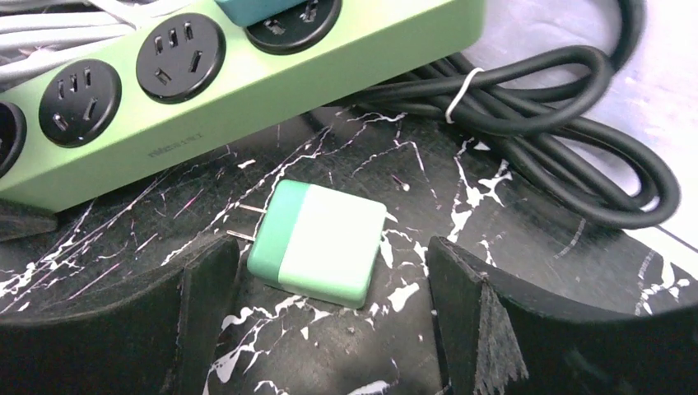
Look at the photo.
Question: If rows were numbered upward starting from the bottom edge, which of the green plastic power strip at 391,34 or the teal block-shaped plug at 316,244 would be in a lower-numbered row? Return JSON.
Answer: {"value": "the teal block-shaped plug"}

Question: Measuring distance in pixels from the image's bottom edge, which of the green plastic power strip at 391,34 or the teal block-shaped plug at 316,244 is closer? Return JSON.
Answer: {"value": "the teal block-shaped plug"}

